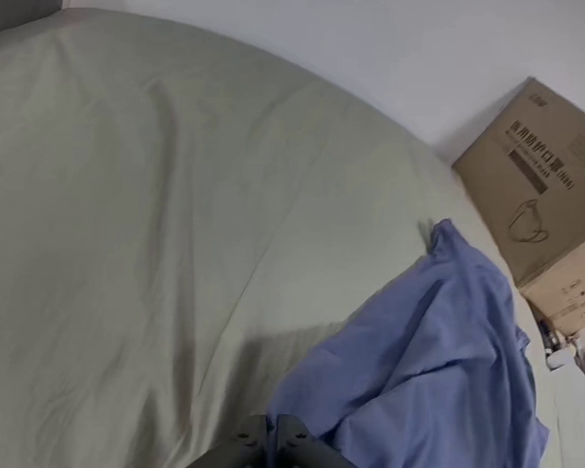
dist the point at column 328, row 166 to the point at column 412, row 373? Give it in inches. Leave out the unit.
11.8

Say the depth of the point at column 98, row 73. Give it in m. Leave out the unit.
0.345

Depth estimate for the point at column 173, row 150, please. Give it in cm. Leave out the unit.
28.9

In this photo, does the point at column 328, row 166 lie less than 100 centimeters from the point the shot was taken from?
yes

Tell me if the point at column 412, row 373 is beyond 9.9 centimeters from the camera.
yes

